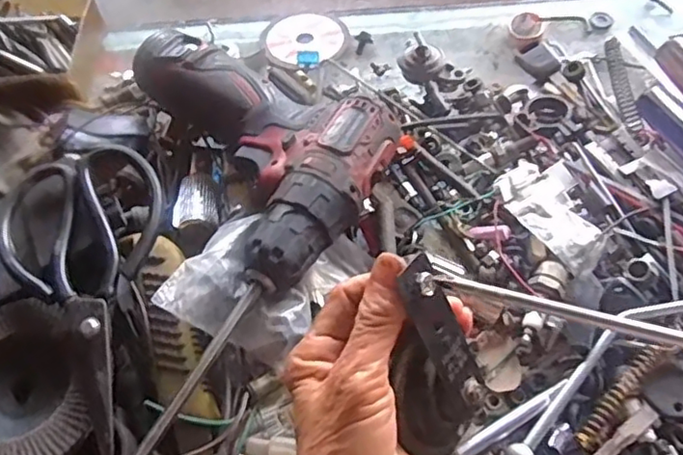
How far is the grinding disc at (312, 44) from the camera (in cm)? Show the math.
Endpoints: (264, 53), (347, 28)
Physical size ≈ 7.5 cm
Apparent size = √((347 − 264)² + (53 − 28)²) = 87 px
Focal length ≈ 610 px
Depth = focal length × physical size ÷ apparent size = 610 × 7.5 ÷ 87 = 52.6 cm
